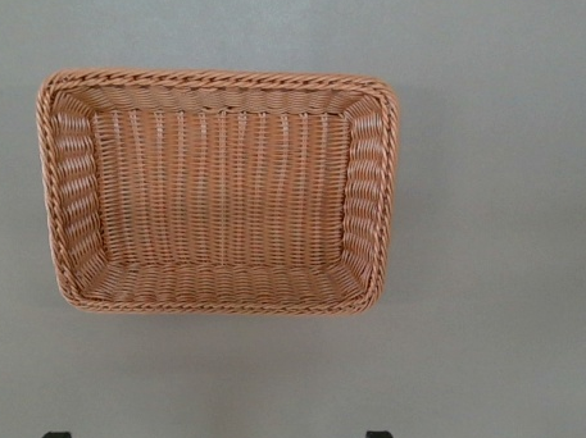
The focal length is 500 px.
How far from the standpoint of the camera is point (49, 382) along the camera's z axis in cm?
58.2

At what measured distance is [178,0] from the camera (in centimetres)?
50.4

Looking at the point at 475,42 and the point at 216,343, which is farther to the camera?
the point at 216,343

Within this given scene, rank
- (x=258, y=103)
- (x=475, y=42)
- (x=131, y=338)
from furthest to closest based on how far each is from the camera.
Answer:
(x=131, y=338)
(x=475, y=42)
(x=258, y=103)

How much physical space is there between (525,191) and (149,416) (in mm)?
529

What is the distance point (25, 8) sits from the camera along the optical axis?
1.602 feet

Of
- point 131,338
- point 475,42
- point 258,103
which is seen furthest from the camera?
point 131,338

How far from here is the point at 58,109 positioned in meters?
0.46

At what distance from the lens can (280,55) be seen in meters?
0.53

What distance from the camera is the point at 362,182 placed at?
0.54m

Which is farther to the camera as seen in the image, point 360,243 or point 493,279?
point 493,279

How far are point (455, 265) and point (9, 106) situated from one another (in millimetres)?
529

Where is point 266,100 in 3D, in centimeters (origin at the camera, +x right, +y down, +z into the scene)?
(-2.8, -11.7, 50.2)

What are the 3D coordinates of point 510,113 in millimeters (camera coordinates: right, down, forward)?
(235, -113, 567)

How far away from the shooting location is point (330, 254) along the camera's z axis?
22.69 inches

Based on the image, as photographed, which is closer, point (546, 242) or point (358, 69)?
point (358, 69)

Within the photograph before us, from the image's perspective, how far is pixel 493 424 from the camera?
2.169 ft

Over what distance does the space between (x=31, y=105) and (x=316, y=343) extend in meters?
0.42

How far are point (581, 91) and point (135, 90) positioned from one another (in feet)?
1.54

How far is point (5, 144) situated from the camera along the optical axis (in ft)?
1.69

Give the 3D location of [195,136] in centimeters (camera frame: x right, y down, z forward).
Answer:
(-10.4, -8.7, 52.8)

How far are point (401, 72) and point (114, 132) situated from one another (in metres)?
0.31

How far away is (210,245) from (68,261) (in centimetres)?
15.4
